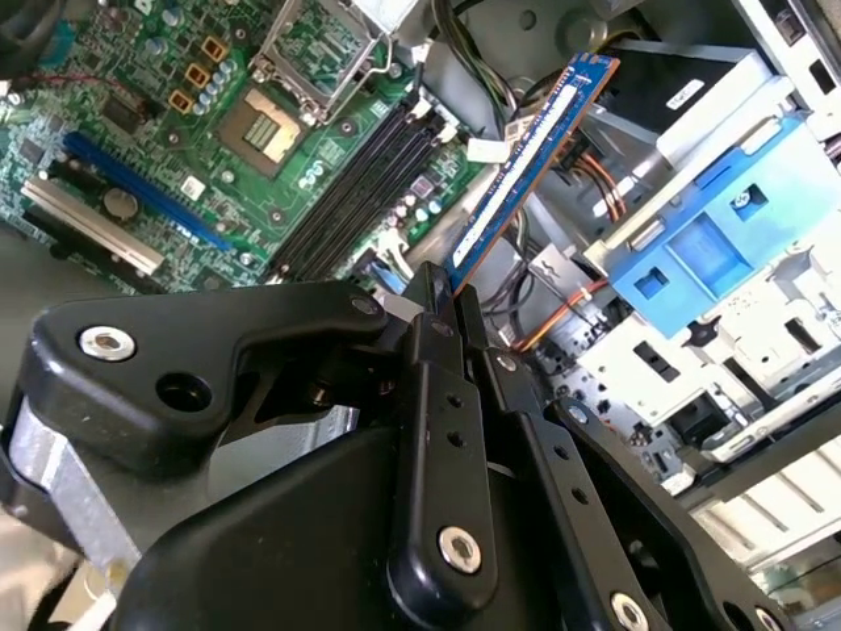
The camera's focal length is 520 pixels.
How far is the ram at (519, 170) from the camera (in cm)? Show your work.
Actual span ≈ 7.1 cm
Edges: (448, 275), (598, 57)
Span in the image = √((598 − 448)² + (275 − 57)²) = 265 px
Distance = focal length × actual span ÷ span in the image = 520 × 7.1 ÷ 265 = 13.9 cm
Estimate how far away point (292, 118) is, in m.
0.313
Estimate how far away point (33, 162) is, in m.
0.320
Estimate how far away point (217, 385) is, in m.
0.074
